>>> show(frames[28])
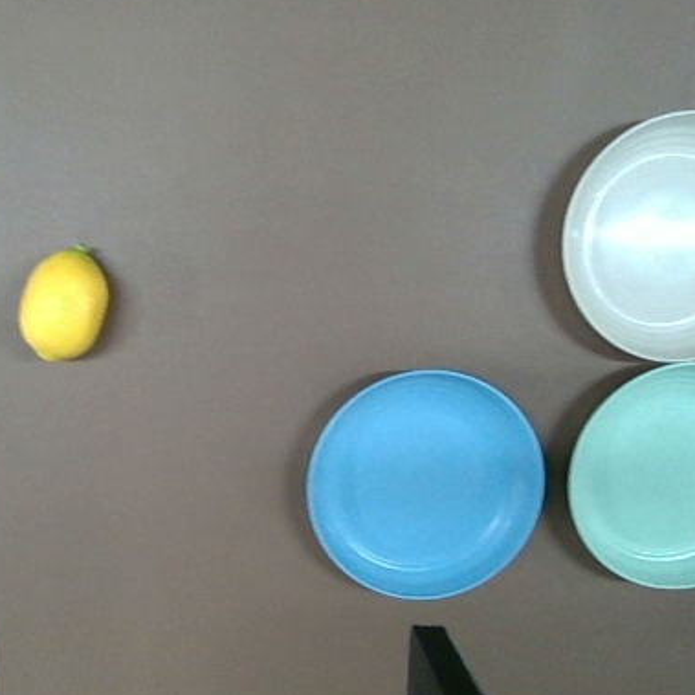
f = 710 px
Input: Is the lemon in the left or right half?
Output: left
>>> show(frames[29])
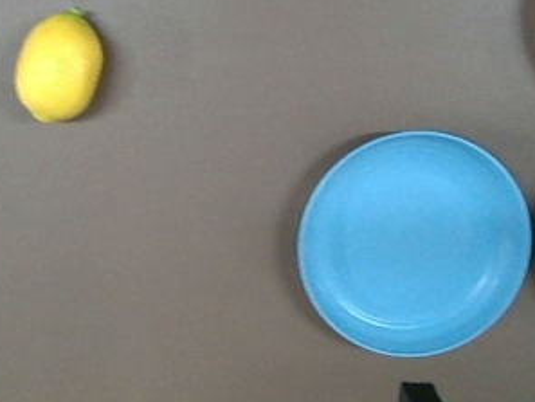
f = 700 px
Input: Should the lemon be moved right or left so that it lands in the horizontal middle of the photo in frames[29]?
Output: right
